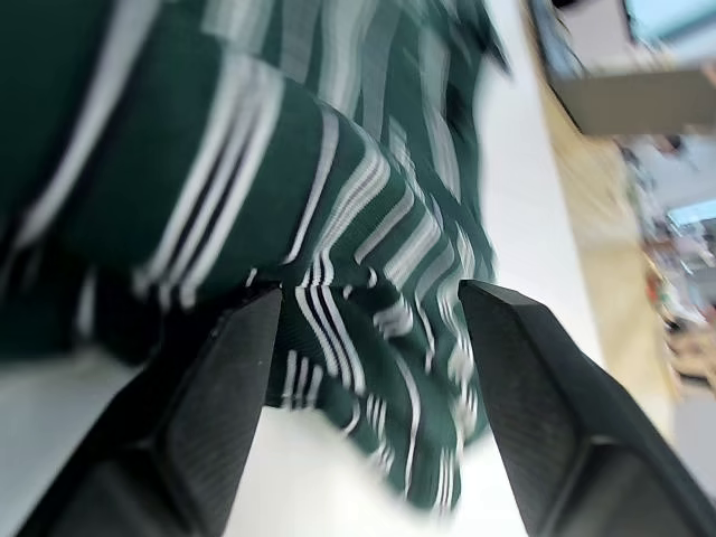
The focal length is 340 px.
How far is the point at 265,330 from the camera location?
0.079 metres

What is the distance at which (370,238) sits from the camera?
0.118 metres

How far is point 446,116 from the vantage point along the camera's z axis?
0.767ft

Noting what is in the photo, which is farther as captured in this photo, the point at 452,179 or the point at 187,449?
the point at 452,179

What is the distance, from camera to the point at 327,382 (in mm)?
110

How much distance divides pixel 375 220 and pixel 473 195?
0.155m

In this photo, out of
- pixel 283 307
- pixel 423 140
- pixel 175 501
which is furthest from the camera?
pixel 423 140

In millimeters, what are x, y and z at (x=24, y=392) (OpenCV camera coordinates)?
(-76, 24, 75)

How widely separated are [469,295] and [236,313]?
0.060m

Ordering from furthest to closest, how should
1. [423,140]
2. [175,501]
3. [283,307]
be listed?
[423,140] > [283,307] > [175,501]

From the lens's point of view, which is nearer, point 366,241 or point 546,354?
point 546,354

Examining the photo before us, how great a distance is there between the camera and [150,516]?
0.054 meters

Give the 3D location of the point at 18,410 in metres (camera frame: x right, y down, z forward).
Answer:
(-0.077, 0.028, 0.075)

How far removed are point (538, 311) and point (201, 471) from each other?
0.236 ft

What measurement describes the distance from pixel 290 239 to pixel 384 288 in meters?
0.047

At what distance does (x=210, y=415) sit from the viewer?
0.205 feet

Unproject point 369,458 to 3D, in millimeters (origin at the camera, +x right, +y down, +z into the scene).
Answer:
(3, 65, 126)

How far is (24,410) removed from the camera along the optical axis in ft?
0.247

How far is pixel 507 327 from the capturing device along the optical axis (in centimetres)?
7.3

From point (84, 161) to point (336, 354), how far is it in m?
0.080

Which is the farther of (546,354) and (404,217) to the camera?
(404,217)

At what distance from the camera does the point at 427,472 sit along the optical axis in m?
0.148

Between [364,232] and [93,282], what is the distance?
0.241 ft
